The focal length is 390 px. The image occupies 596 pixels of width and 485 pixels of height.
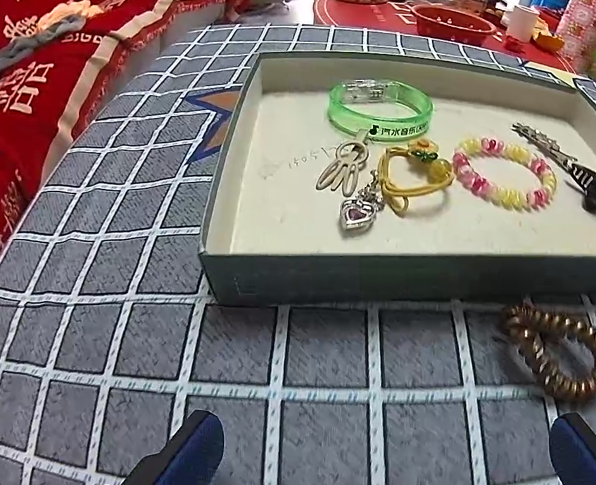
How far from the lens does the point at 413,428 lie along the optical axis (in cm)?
13.2

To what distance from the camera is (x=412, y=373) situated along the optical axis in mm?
147

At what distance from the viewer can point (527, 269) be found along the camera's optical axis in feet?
0.488

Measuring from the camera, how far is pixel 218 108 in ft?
0.971

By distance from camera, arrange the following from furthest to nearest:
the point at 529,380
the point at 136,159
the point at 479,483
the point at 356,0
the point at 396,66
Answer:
the point at 356,0
the point at 396,66
the point at 136,159
the point at 529,380
the point at 479,483

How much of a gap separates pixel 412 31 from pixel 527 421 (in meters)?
0.898

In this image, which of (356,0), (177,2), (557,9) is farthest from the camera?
(557,9)

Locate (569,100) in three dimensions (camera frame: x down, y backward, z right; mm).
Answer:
(-145, -284, 240)

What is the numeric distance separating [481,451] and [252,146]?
0.717ft

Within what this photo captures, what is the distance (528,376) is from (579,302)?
0.198ft

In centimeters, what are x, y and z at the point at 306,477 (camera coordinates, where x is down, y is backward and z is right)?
(8.3, -12.2, 0.0)

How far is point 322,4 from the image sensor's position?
954 mm

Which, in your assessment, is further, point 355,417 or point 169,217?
point 169,217

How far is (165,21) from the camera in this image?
118.4cm

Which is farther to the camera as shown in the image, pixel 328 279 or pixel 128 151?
pixel 128 151

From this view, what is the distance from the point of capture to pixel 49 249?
20.9 centimetres

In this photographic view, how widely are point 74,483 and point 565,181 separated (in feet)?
1.102

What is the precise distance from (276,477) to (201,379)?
50 mm

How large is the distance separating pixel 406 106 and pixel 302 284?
0.194 metres

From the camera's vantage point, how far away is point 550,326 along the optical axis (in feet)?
0.483

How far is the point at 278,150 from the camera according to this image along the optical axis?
0.812 ft

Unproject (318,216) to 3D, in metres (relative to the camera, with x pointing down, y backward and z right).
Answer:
(-0.014, -0.205, 0.011)

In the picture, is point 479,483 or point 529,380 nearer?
point 479,483
